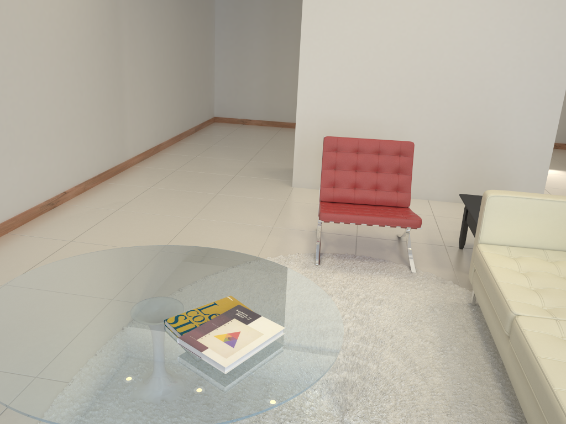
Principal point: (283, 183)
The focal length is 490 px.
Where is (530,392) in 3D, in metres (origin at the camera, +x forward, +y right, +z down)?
(1.88, 0.95, 0.80)

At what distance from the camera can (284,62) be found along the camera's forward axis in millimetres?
8259

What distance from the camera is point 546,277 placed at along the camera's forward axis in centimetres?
247

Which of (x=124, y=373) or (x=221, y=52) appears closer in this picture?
(x=124, y=373)

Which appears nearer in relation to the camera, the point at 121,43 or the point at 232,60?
the point at 121,43

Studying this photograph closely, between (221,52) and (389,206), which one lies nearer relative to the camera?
(389,206)

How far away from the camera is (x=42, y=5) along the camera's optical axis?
3895mm

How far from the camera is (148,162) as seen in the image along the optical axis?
19.4 ft

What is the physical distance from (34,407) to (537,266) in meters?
2.38

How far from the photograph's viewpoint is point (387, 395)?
7.25 feet

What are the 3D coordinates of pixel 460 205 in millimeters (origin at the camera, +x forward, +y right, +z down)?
(4913, 1779, 221)

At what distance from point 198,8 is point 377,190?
16.3ft

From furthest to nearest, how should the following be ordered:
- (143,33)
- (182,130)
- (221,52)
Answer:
(221,52)
(182,130)
(143,33)

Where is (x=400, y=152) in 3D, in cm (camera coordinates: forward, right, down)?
(374, 90, -24)

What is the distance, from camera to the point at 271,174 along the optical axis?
5.67 m

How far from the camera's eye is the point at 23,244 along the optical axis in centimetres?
355

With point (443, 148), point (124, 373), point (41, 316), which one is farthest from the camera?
point (443, 148)

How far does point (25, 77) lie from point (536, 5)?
4.36 meters

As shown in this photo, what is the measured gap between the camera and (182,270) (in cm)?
243

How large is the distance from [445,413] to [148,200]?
10.8 ft

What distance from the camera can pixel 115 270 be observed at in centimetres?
239

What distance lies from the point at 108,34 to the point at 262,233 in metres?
2.66

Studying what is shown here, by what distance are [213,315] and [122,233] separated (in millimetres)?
2072
